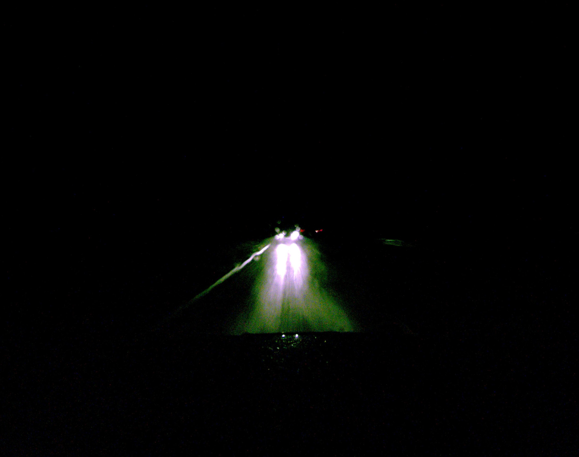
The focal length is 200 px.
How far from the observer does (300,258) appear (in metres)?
11.2

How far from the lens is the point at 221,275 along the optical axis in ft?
22.2

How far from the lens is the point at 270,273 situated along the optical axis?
7.75m

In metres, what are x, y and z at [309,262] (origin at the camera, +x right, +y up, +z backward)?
(0.95, -1.56, -10.01)

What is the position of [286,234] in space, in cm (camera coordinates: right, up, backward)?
(-55, -48, -2433)

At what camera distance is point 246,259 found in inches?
406

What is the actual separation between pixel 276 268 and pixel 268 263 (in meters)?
1.33

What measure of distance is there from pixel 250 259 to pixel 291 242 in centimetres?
1411

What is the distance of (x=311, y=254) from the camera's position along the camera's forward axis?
13134 millimetres

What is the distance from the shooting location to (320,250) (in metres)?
15.3

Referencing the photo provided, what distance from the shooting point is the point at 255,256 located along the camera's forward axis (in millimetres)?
11945

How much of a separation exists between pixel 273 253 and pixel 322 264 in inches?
207

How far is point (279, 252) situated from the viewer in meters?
14.1

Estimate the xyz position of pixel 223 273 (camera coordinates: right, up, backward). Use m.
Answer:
(-2.35, -1.50, -7.14)

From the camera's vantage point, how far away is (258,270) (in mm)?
8427

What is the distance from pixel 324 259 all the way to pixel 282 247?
742cm
